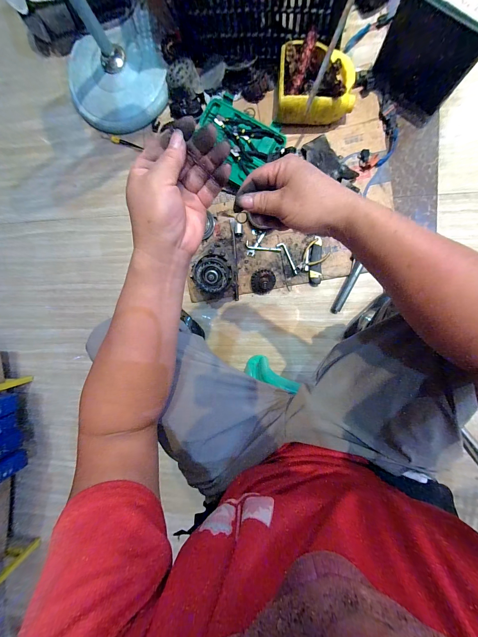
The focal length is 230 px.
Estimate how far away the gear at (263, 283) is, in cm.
76.8
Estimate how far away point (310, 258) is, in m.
0.736
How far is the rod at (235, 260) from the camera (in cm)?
78.7
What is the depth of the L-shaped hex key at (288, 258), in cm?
75.8
